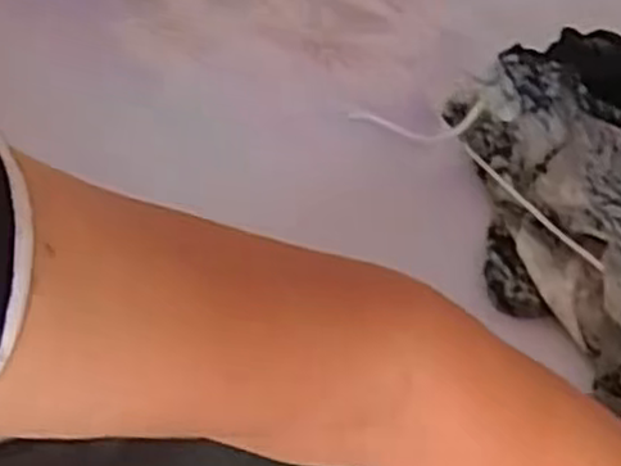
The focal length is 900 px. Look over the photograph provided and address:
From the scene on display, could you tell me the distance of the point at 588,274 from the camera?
1.923 ft

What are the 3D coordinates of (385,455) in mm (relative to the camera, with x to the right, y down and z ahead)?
(30, 84, 337)

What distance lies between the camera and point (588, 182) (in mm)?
596

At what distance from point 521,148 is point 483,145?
0.034m

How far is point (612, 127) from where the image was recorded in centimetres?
59.9

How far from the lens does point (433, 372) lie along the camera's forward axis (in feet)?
1.052

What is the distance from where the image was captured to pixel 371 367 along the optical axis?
1.025ft

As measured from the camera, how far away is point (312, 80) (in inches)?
30.96

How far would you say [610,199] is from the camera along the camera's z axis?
0.575 metres

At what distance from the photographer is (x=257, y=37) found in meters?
0.823

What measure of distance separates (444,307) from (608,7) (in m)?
0.644

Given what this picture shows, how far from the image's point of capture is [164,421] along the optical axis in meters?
0.284

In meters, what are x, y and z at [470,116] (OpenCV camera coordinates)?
(0.120, -0.086, 0.655)

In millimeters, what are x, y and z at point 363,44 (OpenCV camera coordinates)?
(54, -169, 824)
